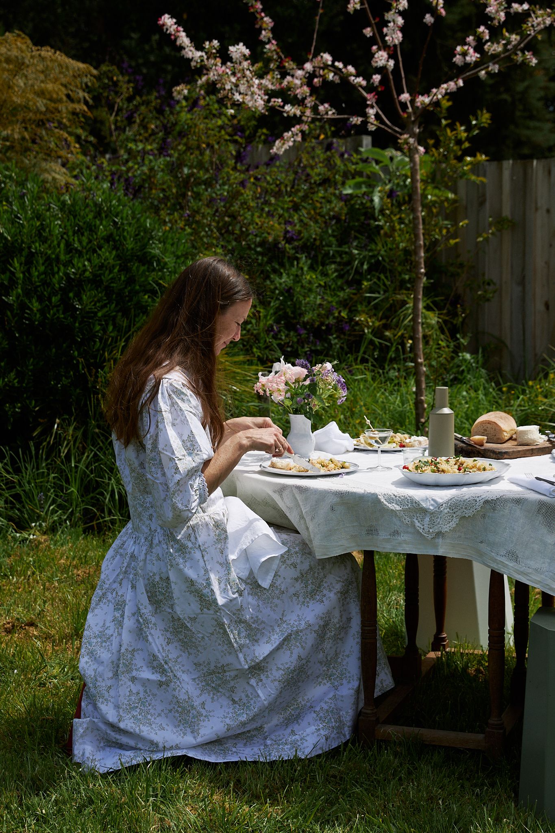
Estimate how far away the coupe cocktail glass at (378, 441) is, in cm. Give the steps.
Edge pixels: (378, 429), (378, 471)
Physical size ~ 14.3 cm
Apparent size = 471 - 429 = 42 px
Focal length ~ 810 px
Depth = focal length * physical size / apparent size = 810 * 14.3 / 42 = 275.8 cm
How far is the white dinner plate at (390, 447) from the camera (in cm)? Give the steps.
Edge pixels: (354, 447), (426, 450)
Physical size ~ 27.0 cm
Apparent size = sqrt((426 - 354)**2 + (450 - 447)**2) = 72 px
Depth = focal length * physical size / apparent size = 810 * 27.0 / 72 = 303.8 cm
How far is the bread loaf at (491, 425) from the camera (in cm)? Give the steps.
Edge pixels: (471, 427), (516, 427)
Physical size ~ 15.7 cm
Apparent size = 516 - 471 = 45 px
Depth = focal length * physical size / apparent size = 810 * 15.7 / 45 = 282.6 cm
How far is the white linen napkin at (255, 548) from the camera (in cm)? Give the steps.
Edge pixels: (224, 497), (285, 551)
Physical size ~ 25.3 cm
Apparent size = sqrt((285 - 224)**2 + (551 - 497)**2) = 81 px
Depth = focal length * physical size / apparent size = 810 * 25.3 / 81 = 253.0 cm
